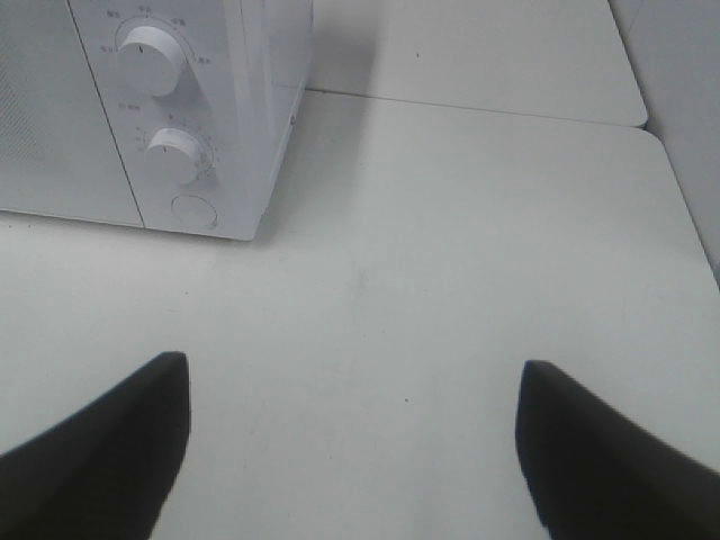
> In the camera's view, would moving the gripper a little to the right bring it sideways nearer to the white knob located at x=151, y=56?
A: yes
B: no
B
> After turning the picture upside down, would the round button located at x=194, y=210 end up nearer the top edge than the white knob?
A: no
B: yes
B
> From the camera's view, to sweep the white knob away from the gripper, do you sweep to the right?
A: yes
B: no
B
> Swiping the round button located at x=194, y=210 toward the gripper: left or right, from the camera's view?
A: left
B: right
B
